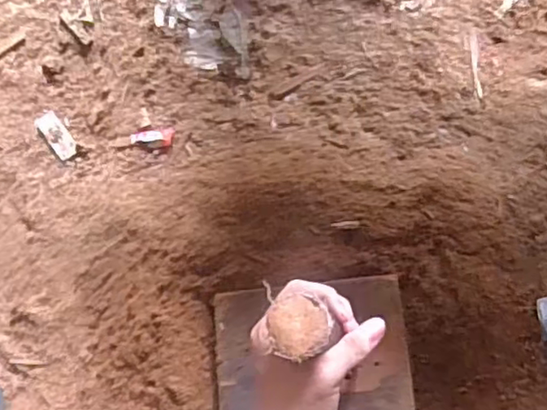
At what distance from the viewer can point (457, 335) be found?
60.2 centimetres

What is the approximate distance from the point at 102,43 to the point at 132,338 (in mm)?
355

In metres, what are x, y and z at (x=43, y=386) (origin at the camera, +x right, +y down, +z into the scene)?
(-0.231, 0.185, 0.660)

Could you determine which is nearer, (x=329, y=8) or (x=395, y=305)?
(x=395, y=305)

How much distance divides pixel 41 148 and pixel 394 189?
401mm

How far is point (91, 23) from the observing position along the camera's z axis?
0.768 metres

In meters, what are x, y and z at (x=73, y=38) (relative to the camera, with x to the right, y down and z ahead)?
(-0.237, -0.199, 0.770)

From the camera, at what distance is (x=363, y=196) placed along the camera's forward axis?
2.148ft

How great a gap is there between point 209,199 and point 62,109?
22.7cm

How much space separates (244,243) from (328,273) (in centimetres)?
9.2

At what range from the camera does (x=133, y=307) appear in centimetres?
63.7

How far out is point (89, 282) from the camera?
2.203 ft

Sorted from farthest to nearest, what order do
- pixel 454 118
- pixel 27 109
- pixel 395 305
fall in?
1. pixel 27 109
2. pixel 454 118
3. pixel 395 305

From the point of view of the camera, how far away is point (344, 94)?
0.698 m

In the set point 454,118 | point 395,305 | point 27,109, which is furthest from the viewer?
point 27,109

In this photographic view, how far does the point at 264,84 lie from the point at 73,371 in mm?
365

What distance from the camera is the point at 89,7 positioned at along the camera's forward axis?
771mm

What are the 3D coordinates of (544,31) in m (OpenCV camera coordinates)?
(0.314, -0.201, 0.693)

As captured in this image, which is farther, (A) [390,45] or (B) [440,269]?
(A) [390,45]

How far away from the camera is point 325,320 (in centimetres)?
37.8

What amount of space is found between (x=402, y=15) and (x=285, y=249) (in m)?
0.305

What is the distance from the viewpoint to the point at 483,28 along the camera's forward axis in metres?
0.709
